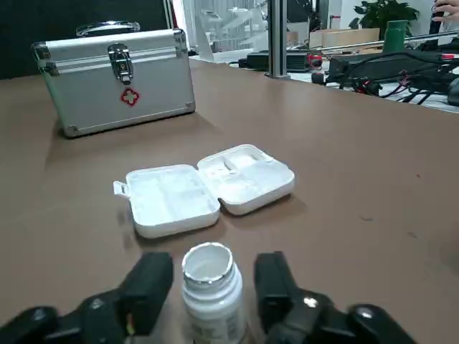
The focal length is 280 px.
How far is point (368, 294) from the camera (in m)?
0.17
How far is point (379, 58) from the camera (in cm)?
66.6
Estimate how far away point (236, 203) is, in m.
0.25
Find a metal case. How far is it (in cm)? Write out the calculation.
Pixel: (112, 82)
Opposite edges: (49, 90), (189, 70)
Apparent size = sqrt((189 - 49)^2 + (90 - 70)^2) = 141 px
Physical size ≈ 24.2 cm
Distance from the camera = focal length * physical size / apparent size = 280 * 24.2 / 141 = 48.1 cm
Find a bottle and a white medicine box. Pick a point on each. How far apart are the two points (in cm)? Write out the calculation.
Bottle: pixel (211, 284), depth ≈ 13.1 cm
White medicine box: pixel (174, 198), depth ≈ 26.9 cm
Difference in the image plane ≈ 5.4 cm
Depth difference = 26.9 - 13.1 = 13.8 cm
Straight-line distance = sqrt(difference in the image plane^2 + depth difference^2) = sqrt(5.4^2 + 13.8^2) = 14.8 cm
